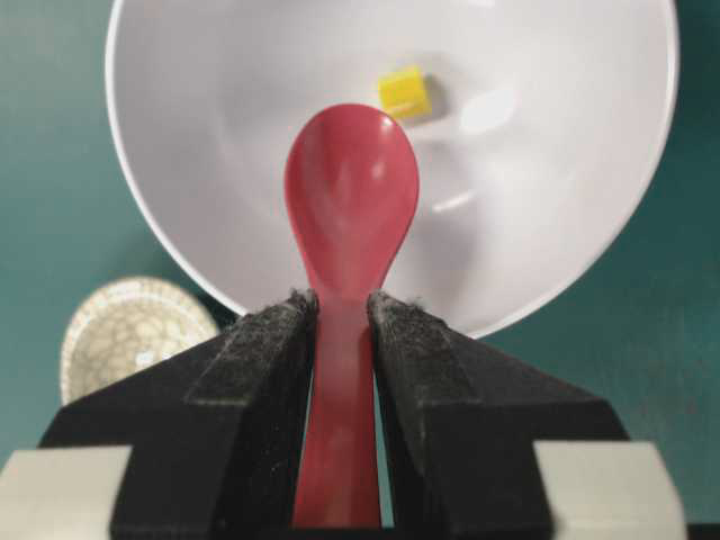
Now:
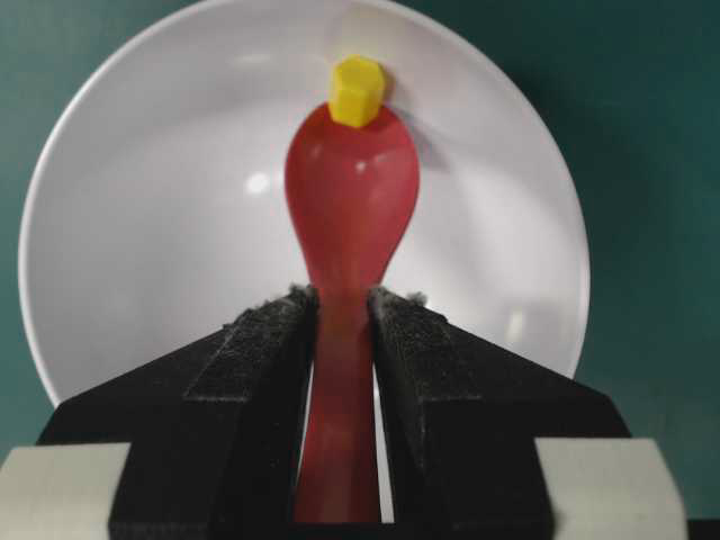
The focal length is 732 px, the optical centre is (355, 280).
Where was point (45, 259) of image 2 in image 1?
[138, 19]
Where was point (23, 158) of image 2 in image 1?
out of view
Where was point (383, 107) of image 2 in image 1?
moved
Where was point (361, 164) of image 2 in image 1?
moved
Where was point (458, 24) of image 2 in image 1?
out of view
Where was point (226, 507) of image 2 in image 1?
on the gripper
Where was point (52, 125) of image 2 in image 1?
out of view
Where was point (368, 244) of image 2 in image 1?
moved
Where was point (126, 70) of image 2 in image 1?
out of view
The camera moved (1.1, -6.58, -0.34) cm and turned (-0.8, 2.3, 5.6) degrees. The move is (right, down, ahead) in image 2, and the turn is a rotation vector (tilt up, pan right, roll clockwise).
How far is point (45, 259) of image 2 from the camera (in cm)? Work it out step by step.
Match in image 1: (138, 19)
Lens distortion: small
With the camera's turn undone = (138, 19) rotated by (0.8, -2.3, -5.6) degrees = (79, 28)
Disparity in y = 28 − 259 = -231 px
Pixels from centre = 28 − 280 = -252 px
Depth = (focal length × move down − pixels from centre × move ahead) ÷ disparity = (732 × (-6.58) − (-252) × (-0.34)) ÷ (-231) = (-4816.56 − 85.68) ÷ (-231) = -4902.24 ÷ (-231) = 21.2 cm
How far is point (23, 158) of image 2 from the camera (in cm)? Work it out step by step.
Match in image 1: out of view, so can't triangulate
Estimated depth ≈ 26.8 cm
